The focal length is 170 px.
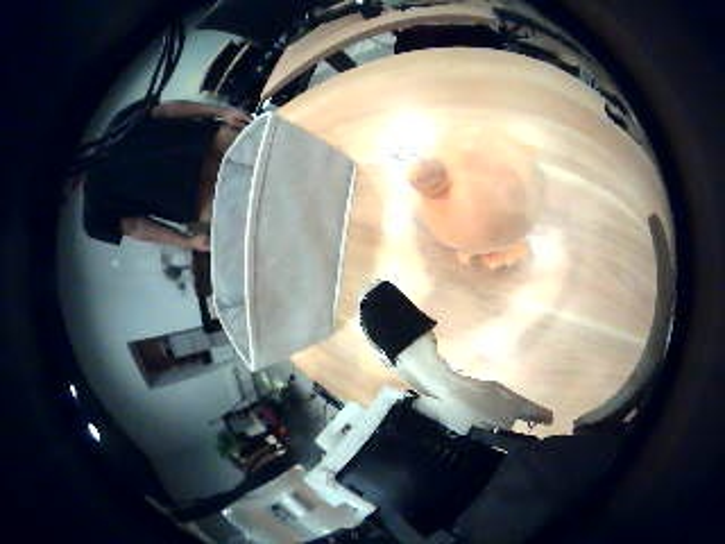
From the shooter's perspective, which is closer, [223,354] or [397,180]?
[397,180]

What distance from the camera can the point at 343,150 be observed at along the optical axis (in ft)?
0.891

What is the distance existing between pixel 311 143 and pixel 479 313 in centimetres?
29.5

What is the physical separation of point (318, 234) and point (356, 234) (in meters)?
0.066

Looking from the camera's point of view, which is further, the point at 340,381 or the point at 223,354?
the point at 223,354

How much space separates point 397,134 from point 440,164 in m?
0.169

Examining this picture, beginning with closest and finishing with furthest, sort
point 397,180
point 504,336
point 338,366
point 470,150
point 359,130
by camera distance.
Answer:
1. point 470,150
2. point 504,336
3. point 397,180
4. point 359,130
5. point 338,366

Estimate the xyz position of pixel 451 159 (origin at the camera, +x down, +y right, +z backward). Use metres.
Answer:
(-0.078, 0.065, -0.101)

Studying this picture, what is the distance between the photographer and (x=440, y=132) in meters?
0.179

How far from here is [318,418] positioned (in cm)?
174.3

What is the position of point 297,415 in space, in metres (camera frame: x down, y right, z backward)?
(2.381, -1.031, -2.047)

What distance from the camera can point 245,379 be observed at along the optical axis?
2766 millimetres

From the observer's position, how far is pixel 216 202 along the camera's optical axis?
262 mm

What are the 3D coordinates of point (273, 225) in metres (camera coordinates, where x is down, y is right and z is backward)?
(-0.046, -0.098, -0.170)

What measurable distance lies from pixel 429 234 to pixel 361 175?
0.146 metres

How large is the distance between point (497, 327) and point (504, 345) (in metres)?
0.028

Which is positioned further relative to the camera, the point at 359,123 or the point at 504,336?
the point at 359,123

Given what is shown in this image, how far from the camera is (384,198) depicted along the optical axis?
23.6 centimetres

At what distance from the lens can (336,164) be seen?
0.730ft

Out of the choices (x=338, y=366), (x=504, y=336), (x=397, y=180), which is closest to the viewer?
(x=504, y=336)

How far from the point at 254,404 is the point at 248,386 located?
82.96 inches

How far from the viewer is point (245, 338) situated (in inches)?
9.98

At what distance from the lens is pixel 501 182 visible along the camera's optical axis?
0.288ft
